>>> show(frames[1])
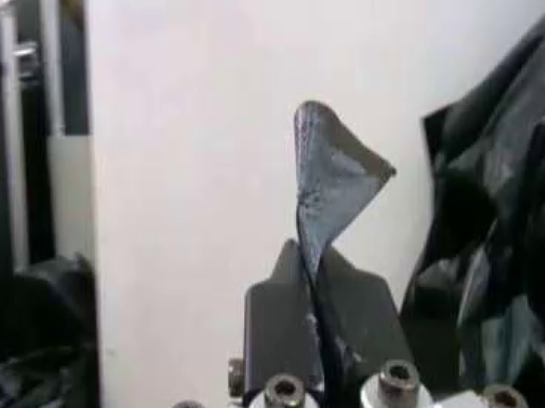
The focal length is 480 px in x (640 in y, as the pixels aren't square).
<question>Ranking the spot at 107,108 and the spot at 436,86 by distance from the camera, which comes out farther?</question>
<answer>The spot at 107,108.</answer>
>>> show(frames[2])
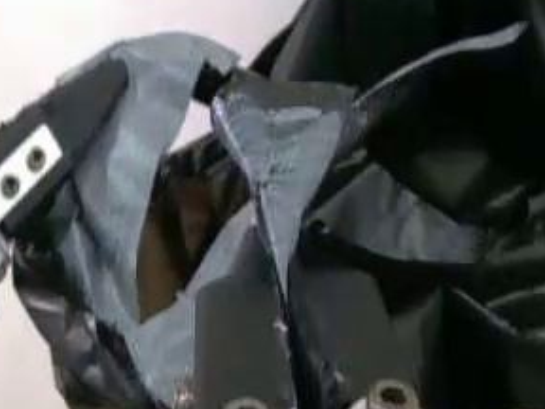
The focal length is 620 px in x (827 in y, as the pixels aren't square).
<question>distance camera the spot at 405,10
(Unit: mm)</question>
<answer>Approx. 384 millimeters.</answer>
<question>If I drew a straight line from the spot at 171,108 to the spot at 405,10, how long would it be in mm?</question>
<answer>Approx. 213 millimeters.</answer>
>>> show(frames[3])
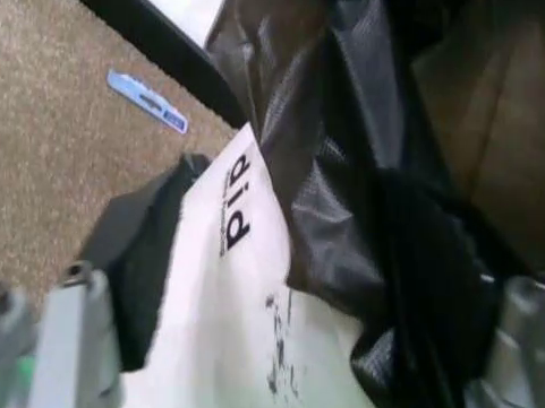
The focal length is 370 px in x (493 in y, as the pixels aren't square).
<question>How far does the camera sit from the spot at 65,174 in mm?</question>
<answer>Approx. 339 millimeters.</answer>
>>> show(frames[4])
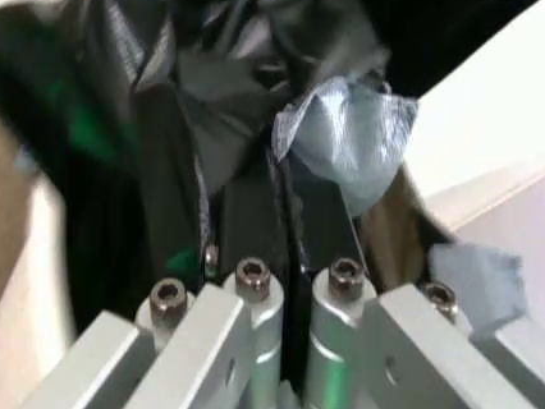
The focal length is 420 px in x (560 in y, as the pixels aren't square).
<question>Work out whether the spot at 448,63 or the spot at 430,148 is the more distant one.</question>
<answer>The spot at 430,148.</answer>
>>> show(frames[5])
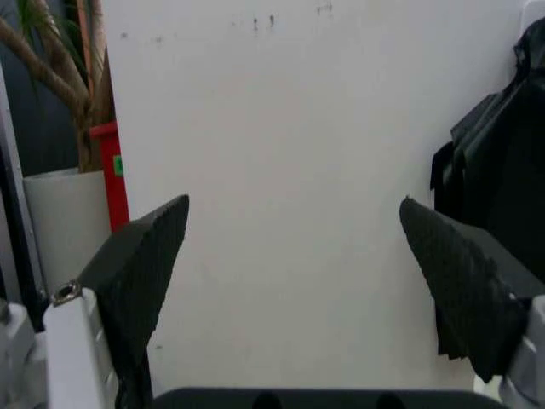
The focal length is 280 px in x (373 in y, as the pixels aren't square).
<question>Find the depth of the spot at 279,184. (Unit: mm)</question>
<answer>Approx. 539 millimeters.</answer>
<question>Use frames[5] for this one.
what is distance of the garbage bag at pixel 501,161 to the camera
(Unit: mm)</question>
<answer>Approx. 432 millimeters.</answer>
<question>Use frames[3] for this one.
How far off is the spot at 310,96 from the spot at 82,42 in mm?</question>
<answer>Approx. 380 millimeters.</answer>
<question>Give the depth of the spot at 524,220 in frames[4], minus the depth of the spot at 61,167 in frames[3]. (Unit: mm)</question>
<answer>329 millimeters.</answer>
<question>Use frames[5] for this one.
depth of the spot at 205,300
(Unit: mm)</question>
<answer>Approx. 598 millimeters.</answer>
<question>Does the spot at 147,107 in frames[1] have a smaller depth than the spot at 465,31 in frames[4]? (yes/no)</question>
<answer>No.</answer>
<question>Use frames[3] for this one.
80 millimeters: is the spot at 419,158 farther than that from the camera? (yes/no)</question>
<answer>Yes.</answer>
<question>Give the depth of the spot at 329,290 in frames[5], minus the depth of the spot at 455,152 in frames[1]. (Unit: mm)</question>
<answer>114 millimeters.</answer>
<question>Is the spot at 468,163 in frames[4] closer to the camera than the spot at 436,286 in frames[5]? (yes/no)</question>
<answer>No.</answer>
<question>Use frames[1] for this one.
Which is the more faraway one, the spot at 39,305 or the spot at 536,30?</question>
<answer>The spot at 39,305.</answer>
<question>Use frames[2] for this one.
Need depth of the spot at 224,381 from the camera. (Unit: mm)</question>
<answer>Approx. 88 millimeters.</answer>
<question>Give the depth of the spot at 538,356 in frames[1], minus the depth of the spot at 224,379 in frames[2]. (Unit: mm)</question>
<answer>306 millimeters.</answer>
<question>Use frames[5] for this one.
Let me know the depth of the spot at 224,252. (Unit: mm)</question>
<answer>Approx. 576 millimeters.</answer>
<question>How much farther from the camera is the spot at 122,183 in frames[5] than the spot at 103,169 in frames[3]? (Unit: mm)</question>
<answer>322 millimeters.</answer>
